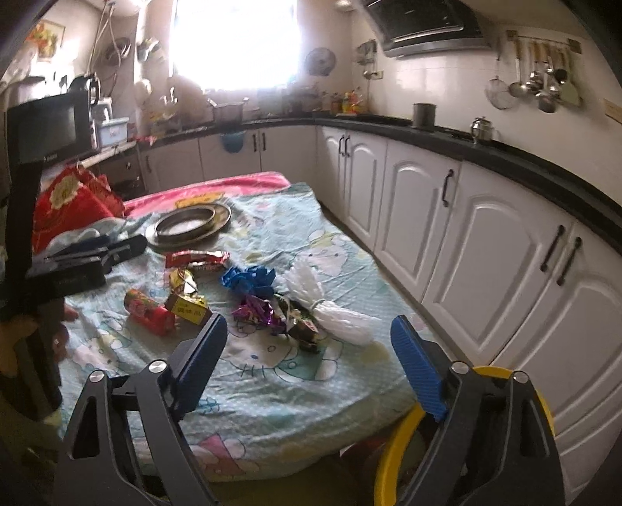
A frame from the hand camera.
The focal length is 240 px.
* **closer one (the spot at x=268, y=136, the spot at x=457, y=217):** spot at x=457, y=217
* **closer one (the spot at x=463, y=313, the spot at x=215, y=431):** spot at x=215, y=431
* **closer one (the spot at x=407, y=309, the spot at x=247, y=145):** spot at x=407, y=309
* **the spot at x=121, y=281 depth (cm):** 31
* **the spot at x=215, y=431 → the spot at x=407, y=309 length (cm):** 26
